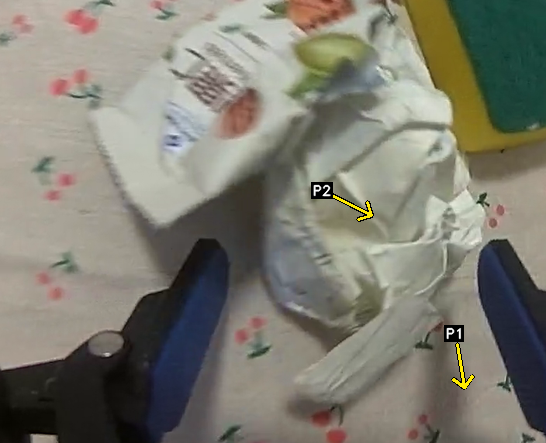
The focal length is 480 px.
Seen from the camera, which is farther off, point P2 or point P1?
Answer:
Point P1
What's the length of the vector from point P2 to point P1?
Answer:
0.085 metres
